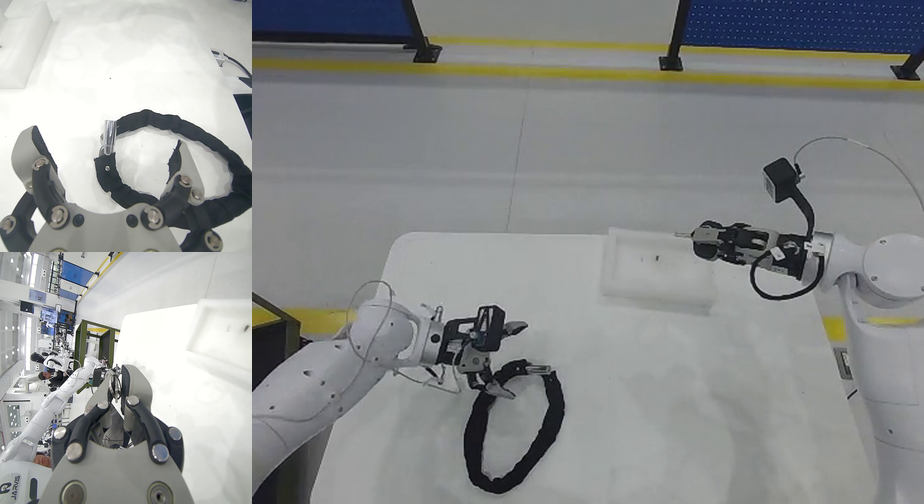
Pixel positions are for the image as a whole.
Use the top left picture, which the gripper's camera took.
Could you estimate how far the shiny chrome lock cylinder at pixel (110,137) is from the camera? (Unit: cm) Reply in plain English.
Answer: From where the picture was taken, the shiny chrome lock cylinder at pixel (110,137) is about 17.4 centimeters away.
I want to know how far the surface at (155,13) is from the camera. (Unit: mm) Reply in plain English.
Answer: The camera is separated from the surface at (155,13) by 375 millimeters.
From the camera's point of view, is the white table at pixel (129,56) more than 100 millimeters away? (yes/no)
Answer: yes
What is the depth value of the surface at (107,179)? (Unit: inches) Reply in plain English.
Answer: The distance between the lens and the surface at (107,179) is 6.6 inches.
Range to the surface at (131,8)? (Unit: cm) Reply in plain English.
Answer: The distance between the lens and the surface at (131,8) is 37.9 centimeters.
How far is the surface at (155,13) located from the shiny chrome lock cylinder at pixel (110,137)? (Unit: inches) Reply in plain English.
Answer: In the real scene, the surface at (155,13) and the shiny chrome lock cylinder at pixel (110,137) are separated by 16.2 inches, point to point.
